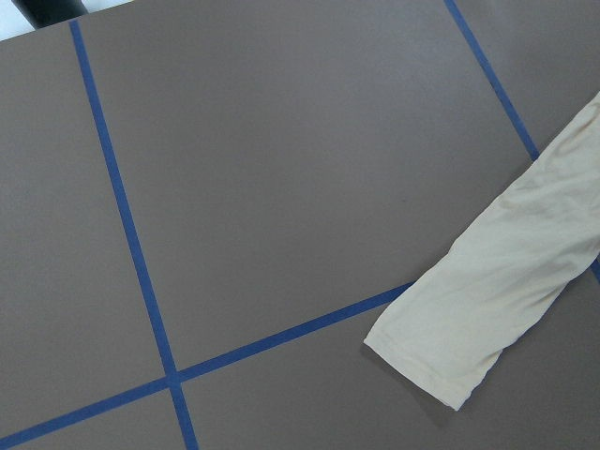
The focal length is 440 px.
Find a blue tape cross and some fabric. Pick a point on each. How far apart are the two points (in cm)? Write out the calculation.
Blue tape cross: at (148, 295), depth ≈ 40.0 cm
Fabric: at (444, 332), depth ≈ 38.9 cm
Offset across the image ≈ 26.9 cm
Depth offset = 40.0 - 38.9 = 1.1 cm
Distance = √(offset across the image² + depth offset²) = √(26.9² + 1.1²) = 26.9 cm
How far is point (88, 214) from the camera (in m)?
0.419
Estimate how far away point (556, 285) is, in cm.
40.0
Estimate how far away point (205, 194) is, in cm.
42.5
